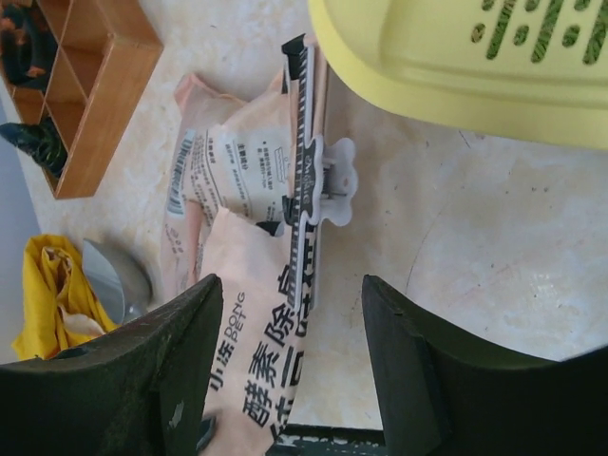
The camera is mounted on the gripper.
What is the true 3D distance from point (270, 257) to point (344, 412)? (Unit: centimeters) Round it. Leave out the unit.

16

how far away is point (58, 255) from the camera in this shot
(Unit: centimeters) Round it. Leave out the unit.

55

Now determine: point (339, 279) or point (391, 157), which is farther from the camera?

point (339, 279)

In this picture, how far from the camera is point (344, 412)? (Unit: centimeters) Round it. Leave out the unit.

30

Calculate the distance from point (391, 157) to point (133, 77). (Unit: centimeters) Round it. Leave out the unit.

29

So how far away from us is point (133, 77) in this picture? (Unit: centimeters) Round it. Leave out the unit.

38

